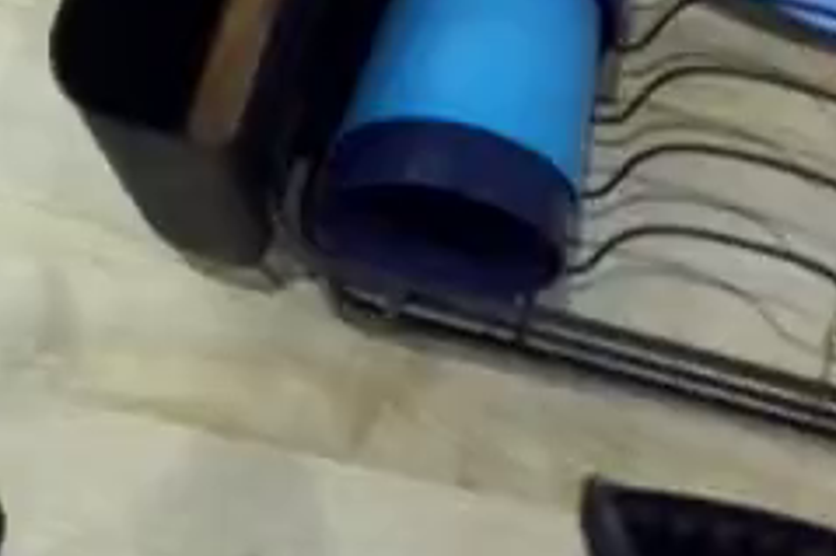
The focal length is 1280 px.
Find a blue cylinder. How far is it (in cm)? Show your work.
Position in the image: (456, 152)
Endpoints: (386, 13), (597, 61)
Apparent span = sqrt((597 - 386)^2 + (61 - 13)^2) = 216 px
Real span ≈ 6.2 cm
Distance = focal length * real span / apparent span = 1280 * 6.2 / 216 = 36.7 cm
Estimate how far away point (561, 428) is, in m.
0.419
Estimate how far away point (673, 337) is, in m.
0.424
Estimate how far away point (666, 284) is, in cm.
42.8
